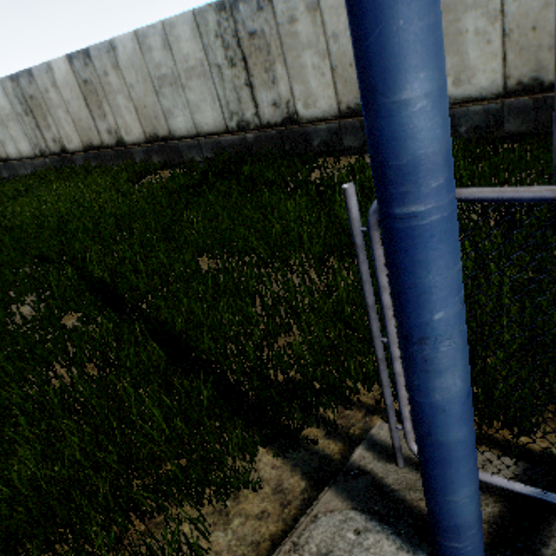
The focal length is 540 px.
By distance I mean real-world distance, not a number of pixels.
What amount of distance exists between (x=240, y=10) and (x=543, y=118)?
723 cm

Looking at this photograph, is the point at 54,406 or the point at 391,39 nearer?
the point at 391,39

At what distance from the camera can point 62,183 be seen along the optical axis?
18.3 meters

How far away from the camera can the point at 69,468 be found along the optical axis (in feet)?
15.5

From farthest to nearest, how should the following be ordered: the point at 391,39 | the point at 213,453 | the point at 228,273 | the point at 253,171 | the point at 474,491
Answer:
the point at 253,171, the point at 228,273, the point at 213,453, the point at 474,491, the point at 391,39

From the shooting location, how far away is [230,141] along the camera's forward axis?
15.4 m

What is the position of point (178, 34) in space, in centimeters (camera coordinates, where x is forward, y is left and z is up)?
(1487, 258, 615)

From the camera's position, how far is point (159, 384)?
5805 millimetres

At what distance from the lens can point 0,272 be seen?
37.3 ft

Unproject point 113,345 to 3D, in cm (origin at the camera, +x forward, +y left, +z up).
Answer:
(720, 224, -95)

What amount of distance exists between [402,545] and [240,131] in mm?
13141

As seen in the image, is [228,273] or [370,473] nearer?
[370,473]

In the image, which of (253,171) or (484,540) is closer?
(484,540)

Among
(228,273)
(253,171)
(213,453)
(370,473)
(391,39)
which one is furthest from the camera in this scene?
(253,171)

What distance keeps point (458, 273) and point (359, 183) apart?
7485mm

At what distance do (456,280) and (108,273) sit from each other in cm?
804

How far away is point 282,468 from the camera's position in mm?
4527

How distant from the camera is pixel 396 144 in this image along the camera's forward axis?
1981 mm

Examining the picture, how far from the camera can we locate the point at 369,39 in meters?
1.87

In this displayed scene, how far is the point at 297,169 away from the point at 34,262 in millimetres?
6088

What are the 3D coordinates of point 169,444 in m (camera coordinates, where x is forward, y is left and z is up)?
(4.93, 1.03, -1.60)

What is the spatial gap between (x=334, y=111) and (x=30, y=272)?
302 inches

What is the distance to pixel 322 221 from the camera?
908cm
